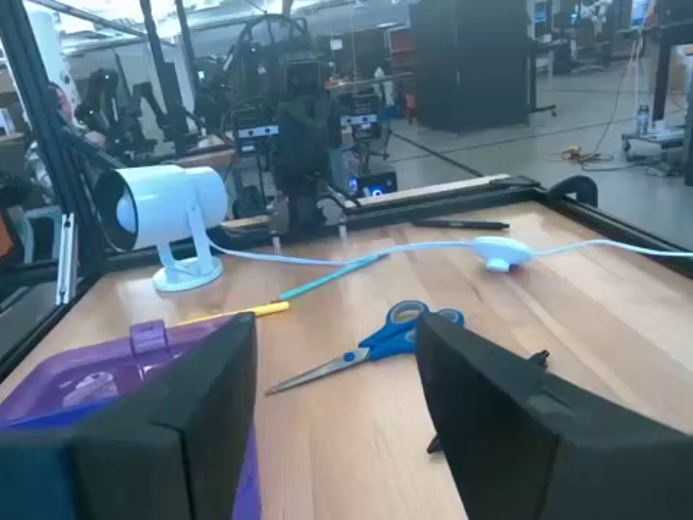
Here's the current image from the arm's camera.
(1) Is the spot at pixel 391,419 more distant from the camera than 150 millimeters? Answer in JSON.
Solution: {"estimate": true}
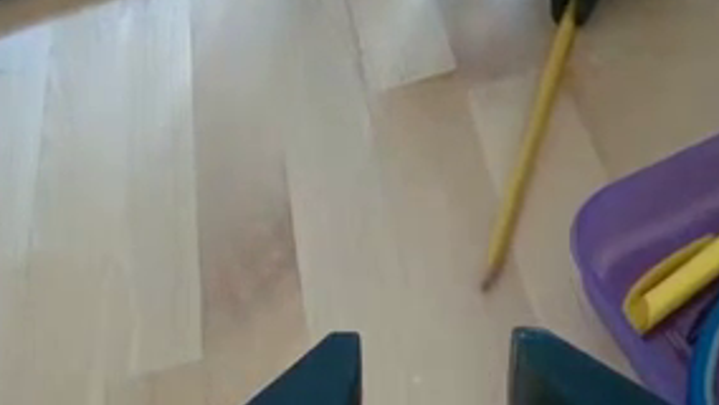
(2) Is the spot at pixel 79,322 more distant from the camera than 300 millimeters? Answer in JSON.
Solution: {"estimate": true}
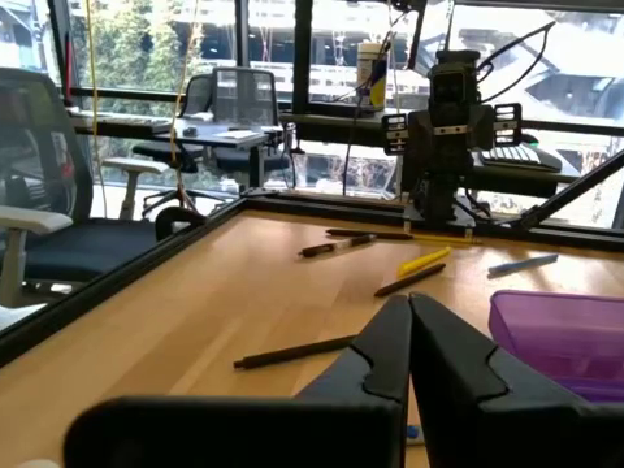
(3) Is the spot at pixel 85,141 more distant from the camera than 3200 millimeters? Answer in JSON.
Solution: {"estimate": false}
